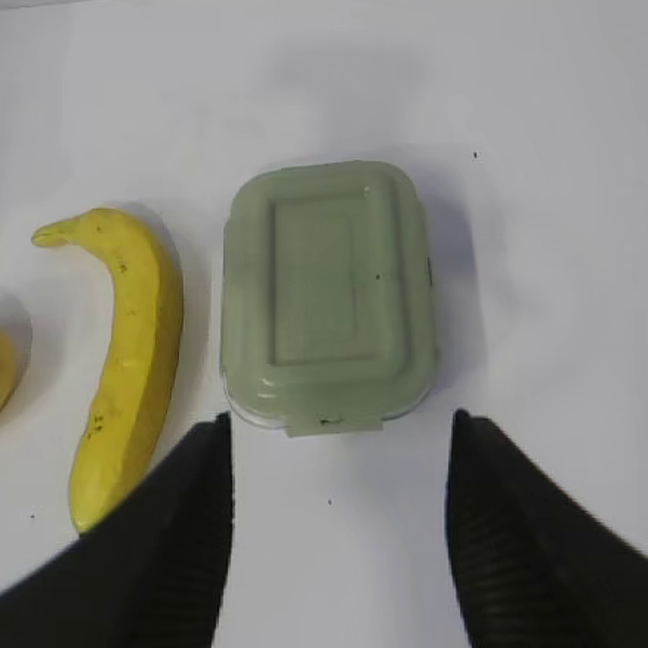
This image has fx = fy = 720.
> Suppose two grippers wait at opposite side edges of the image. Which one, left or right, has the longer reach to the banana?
right
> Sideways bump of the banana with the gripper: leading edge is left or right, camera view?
left
